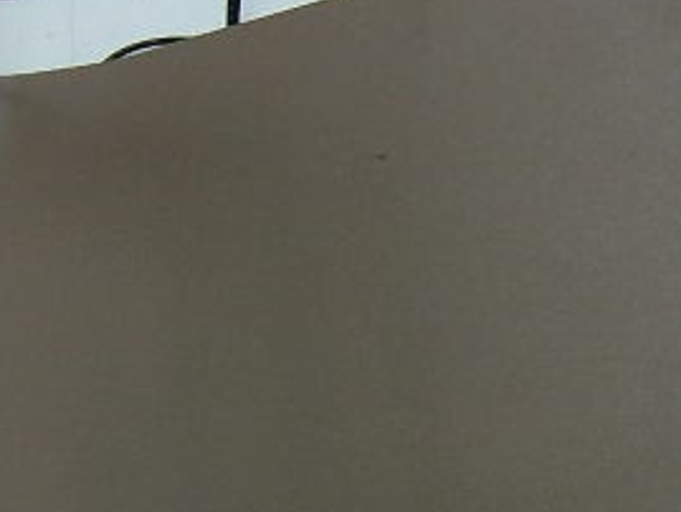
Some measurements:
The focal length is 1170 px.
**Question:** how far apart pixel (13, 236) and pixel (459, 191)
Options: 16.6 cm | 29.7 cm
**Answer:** 16.6 cm

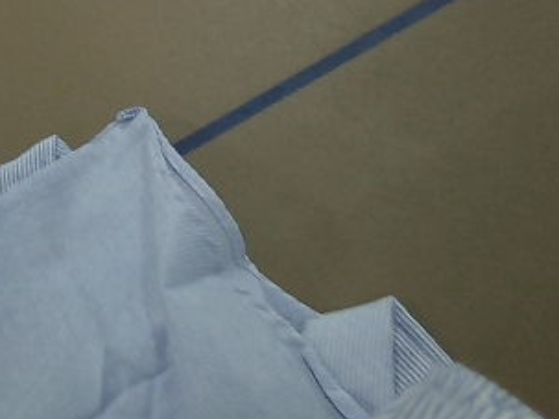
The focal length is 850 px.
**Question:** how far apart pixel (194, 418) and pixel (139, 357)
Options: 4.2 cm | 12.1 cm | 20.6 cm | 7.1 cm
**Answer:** 4.2 cm

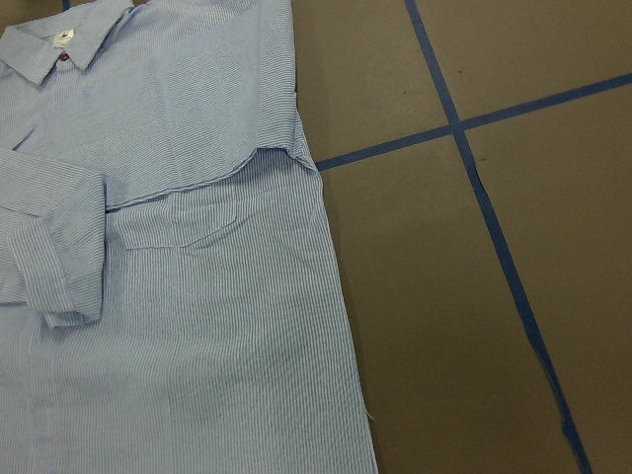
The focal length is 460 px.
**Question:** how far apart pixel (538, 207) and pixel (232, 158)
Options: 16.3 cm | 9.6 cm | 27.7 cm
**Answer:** 27.7 cm

